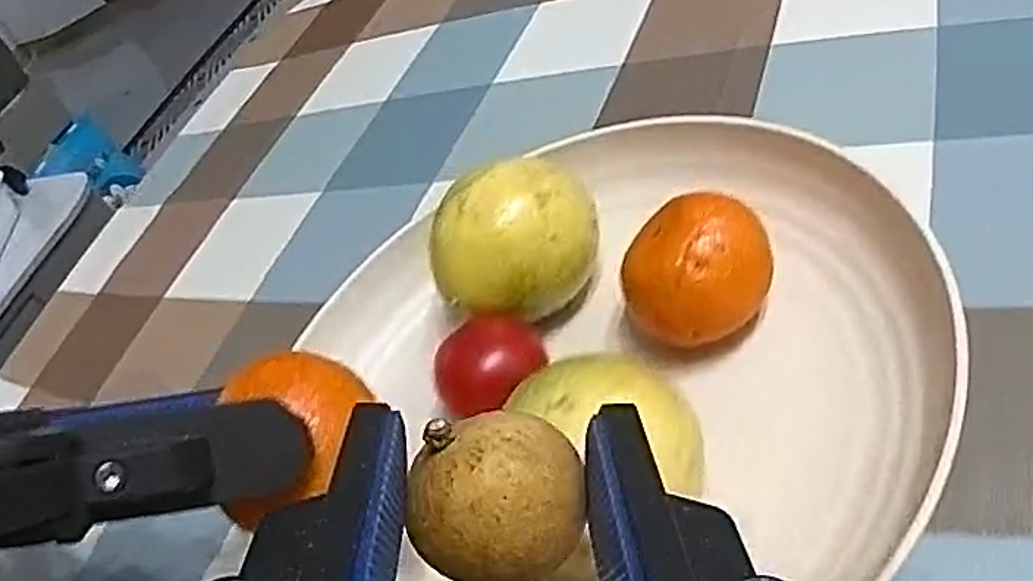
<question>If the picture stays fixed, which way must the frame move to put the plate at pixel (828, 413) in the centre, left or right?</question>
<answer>right</answer>
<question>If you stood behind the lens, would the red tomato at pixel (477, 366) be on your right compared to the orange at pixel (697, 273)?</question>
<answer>no</answer>
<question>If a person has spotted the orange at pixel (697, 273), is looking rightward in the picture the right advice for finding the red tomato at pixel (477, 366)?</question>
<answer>no</answer>
